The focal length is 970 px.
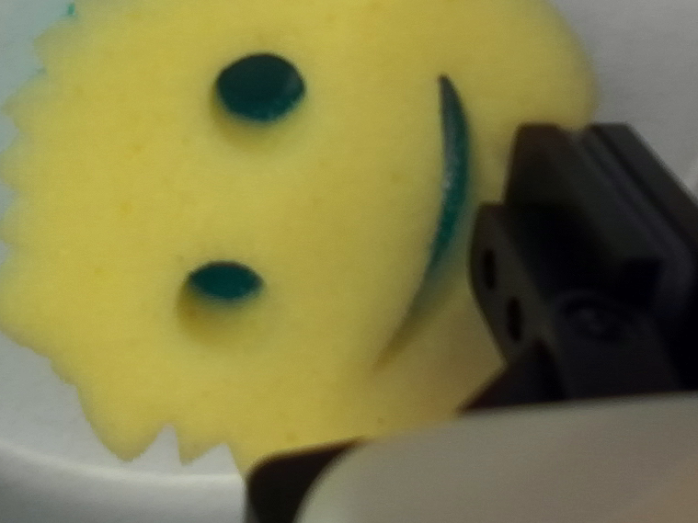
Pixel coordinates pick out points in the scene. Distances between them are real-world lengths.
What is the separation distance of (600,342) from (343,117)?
0.060 meters

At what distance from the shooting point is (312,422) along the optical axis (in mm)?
175

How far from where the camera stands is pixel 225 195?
0.158 m

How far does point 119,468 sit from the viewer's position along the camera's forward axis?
224mm

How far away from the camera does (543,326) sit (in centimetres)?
11.8

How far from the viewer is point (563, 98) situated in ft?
0.538

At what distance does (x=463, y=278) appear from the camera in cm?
17.2

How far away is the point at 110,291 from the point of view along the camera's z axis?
159 mm

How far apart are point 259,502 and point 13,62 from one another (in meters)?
0.113

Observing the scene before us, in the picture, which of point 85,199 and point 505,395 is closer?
point 505,395

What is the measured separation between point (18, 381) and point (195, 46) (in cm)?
9.6

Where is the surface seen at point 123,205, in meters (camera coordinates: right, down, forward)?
(-0.037, -0.009, 0.155)

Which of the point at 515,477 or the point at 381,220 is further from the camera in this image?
the point at 381,220

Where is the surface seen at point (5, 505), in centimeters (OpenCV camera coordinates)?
(-7.5, 5.4, 20.8)

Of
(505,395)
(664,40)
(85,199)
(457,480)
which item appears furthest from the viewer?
(664,40)

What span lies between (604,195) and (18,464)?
0.469 ft

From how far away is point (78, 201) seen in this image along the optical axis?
6.04 inches

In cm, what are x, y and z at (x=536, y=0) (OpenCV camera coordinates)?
(2.9, -4.1, 16.0)

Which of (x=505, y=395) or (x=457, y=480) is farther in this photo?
(x=505, y=395)

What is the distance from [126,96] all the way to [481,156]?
2.30 inches

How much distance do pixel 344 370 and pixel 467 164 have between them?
0.041m

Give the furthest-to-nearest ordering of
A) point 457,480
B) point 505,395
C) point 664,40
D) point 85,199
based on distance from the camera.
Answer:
point 664,40
point 85,199
point 505,395
point 457,480

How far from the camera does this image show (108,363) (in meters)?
0.163
